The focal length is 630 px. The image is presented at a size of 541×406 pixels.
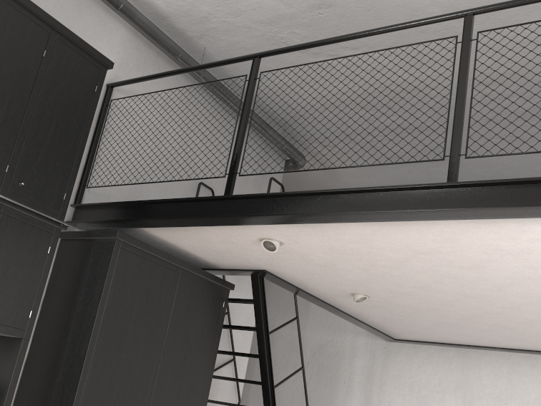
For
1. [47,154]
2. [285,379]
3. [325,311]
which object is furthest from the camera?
[325,311]

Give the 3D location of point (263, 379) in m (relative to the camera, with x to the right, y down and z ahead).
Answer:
(-0.06, 1.52, 5.40)

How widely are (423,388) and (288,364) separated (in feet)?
6.02

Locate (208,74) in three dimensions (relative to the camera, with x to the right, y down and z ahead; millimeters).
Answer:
(-561, -1168, 5850)

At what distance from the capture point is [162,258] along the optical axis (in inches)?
189

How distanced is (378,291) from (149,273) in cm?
185

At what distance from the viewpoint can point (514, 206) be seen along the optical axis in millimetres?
2977

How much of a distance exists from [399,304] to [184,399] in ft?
6.56

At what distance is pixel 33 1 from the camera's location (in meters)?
4.69

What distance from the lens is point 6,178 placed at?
3.98 m

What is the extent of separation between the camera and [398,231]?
3.66 m

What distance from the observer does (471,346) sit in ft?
22.2

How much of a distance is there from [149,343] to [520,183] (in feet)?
9.40

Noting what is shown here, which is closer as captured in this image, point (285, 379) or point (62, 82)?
point (62, 82)

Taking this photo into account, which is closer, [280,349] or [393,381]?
[393,381]

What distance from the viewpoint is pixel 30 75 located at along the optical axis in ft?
13.7

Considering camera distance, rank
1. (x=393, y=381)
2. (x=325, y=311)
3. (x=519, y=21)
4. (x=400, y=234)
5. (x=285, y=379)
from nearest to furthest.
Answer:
(x=400, y=234) < (x=519, y=21) < (x=285, y=379) < (x=393, y=381) < (x=325, y=311)

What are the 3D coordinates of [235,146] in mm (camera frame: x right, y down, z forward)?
(-230, -367, 4169)

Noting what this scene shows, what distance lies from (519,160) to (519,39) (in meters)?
2.20

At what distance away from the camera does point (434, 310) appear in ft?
17.9

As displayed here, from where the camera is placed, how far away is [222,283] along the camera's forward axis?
533cm

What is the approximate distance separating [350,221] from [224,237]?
116cm

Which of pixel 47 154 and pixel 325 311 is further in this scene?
pixel 325 311
